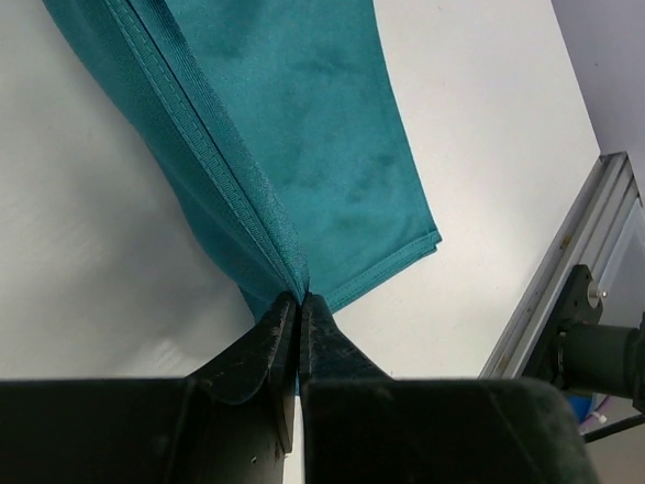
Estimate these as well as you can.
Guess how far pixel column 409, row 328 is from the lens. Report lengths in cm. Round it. Around 29 centimeters.
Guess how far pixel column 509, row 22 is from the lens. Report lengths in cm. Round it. Around 40 centimeters.
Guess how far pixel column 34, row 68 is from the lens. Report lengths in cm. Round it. Around 17 centimeters.
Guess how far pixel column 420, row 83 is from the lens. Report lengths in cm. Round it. Around 31 centimeters.
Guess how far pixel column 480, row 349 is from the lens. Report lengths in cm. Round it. Around 34 centimeters.
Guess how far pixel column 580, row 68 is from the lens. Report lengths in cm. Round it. Around 51 centimeters.
